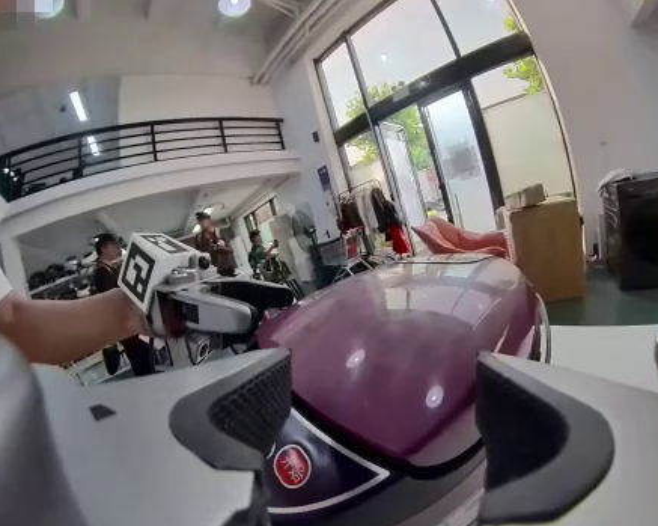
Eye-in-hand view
farthest of the point at (x=589, y=202) and the point at (x=208, y=186): The point at (x=208, y=186).
measured depth of the point at (x=398, y=64): 265cm.
depth to the point at (x=310, y=192): 473cm.
depth of the point at (x=441, y=171): 278cm.
d(the point at (x=398, y=64), the point at (x=274, y=128)): 298cm.
range to the point at (x=223, y=186): 489cm.
the point at (x=274, y=128) z distance from camera: 463cm.
the point at (x=223, y=186) distance from the point at (x=589, y=202): 626cm.
